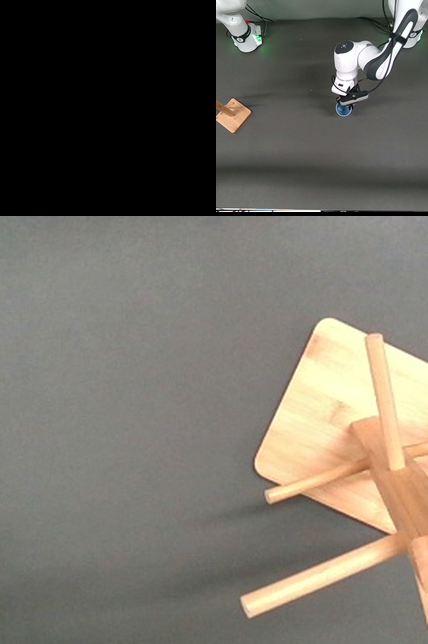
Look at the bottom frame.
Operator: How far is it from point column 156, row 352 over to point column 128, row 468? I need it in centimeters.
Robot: About 11.7 centimeters.
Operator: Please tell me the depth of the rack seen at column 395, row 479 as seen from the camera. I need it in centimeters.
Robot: About 33.1 centimeters.
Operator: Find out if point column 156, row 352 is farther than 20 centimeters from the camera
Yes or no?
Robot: Yes.
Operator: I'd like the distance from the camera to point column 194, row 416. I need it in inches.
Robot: About 23.3 inches.
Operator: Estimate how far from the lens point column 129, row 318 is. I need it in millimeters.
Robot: About 588 millimeters.
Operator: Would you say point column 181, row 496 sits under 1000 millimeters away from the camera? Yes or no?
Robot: Yes.
